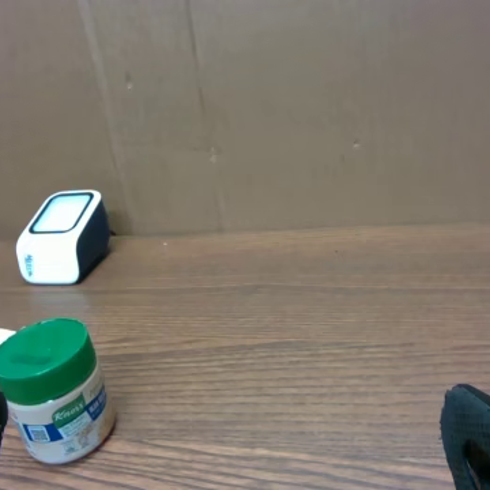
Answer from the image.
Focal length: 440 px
If the gripper fingers can only open to 0.3 m, is the white barcode scanner at 61,249 narrow enough to fit between them?
[1] Yes
[2] No
1
Toward the white barcode scanner at 61,249: does the green-lidded jar at 42,362 go closer to the camera or farther from the camera?
[1] closer
[2] farther
2
To get the green-lidded jar at 42,362 onto the white barcode scanner at 61,249, is the required image direction down or up?
[1] down
[2] up
2
left or right: which way must the green-lidded jar at 42,362 shift to be centred horizontally in the frame?
[1] right
[2] left
1
